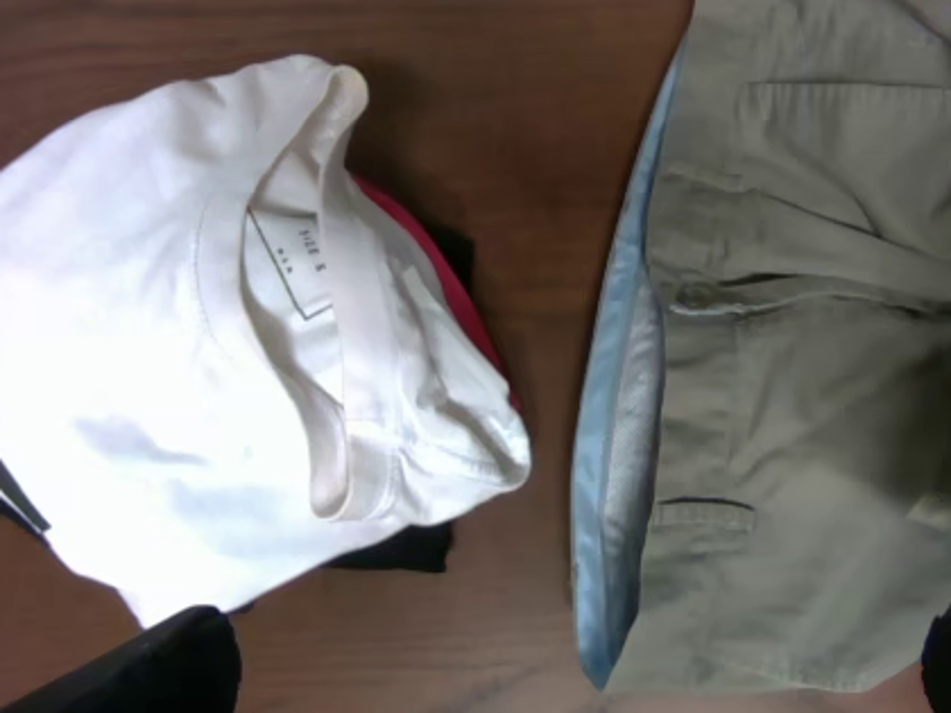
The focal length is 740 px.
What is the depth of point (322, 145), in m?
0.304
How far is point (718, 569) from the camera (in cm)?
39.8
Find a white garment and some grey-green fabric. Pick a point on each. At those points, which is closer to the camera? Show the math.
White garment: pixel (234, 392), depth ≈ 27.2 cm
Grey-green fabric: pixel (893, 200), depth ≈ 43.1 cm
Compare the depths: 27.2 < 43.1
Closer to the camera: white garment
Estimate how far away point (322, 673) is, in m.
0.390
